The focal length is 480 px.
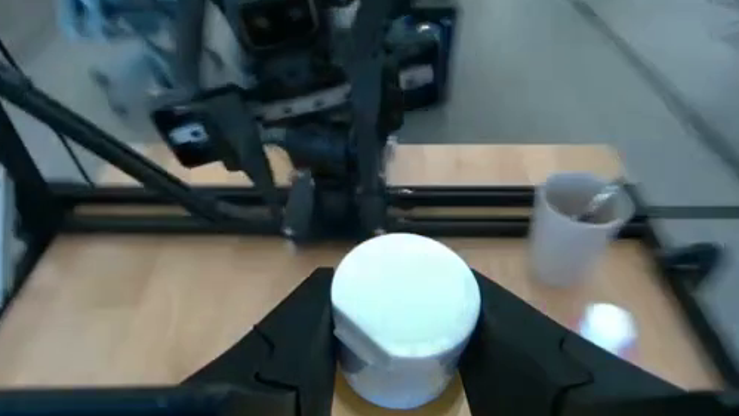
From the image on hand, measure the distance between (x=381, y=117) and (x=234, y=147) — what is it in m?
0.094

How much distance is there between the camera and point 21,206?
54.1 centimetres

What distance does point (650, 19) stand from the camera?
3.207 metres

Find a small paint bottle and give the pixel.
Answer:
(402,333)

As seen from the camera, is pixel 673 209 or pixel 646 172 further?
pixel 646 172

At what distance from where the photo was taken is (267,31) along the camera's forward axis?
27.5 centimetres

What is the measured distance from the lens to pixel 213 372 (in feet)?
0.203

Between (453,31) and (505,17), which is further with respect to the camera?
(505,17)

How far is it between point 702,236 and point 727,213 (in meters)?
0.194

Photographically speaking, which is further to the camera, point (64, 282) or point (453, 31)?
point (453, 31)

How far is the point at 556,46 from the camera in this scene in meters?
2.895

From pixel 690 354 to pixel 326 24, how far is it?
46.4 centimetres

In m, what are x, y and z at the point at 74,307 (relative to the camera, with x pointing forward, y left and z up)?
(0.503, 0.316, -0.106)

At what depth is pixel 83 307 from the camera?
503 millimetres

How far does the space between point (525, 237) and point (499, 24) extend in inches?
113.87

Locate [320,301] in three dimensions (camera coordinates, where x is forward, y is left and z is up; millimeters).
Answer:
(86, 9, -17)

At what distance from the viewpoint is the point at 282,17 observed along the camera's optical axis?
0.884ft

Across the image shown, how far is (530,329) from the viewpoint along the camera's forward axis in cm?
7.6
